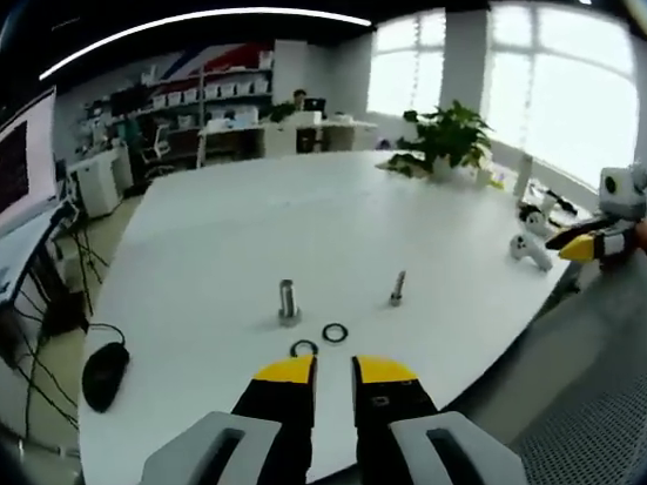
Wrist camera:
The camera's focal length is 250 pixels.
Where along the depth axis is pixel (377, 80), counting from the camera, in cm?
369.5 cm
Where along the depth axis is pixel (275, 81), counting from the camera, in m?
4.574 m
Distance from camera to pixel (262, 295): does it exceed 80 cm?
no
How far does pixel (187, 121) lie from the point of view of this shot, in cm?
420.9 cm
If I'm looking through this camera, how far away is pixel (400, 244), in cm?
51.4 cm
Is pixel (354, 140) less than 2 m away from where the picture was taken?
no
